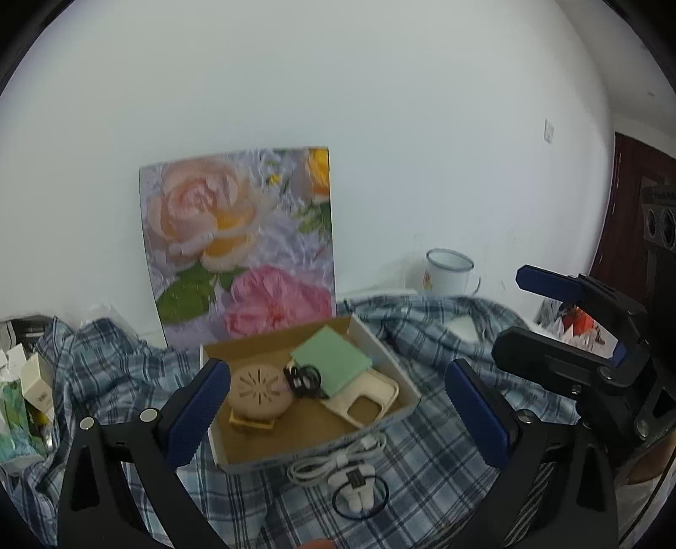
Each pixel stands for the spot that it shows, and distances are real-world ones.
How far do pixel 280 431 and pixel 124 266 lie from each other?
356 millimetres

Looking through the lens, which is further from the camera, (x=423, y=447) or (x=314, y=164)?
(x=314, y=164)

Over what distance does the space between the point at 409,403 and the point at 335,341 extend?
0.130 meters

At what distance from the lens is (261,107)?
319mm

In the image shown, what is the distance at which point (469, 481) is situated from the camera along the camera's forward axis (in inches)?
7.92

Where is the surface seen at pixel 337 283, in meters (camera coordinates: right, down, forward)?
(0.000, -0.003, 0.532)

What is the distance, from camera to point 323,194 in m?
0.388

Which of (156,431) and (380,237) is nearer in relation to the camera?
(156,431)

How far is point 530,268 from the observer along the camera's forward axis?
0.151 m

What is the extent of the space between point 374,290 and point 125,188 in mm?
536

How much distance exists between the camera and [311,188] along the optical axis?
37.8 cm

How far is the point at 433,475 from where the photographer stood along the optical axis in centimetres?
21.6

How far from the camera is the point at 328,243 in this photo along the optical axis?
41.1 centimetres

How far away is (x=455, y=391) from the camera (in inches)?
3.83

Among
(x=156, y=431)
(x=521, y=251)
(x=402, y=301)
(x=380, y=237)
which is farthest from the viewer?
(x=521, y=251)

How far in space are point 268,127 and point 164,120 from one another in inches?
6.65

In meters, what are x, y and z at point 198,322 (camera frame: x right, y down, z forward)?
(-0.216, 0.058, 0.361)

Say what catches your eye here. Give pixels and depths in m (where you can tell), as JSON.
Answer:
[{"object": "floral painting", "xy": [241, 241], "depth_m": 0.359}, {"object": "small wooden stand", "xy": [258, 391], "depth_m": 0.276}, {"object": "white enamel mug", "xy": [450, 272], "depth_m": 0.474}, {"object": "black hair tie", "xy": [360, 493]}, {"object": "shallow cardboard box", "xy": [237, 448], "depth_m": 0.237}, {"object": "coiled white cable", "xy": [338, 458]}]
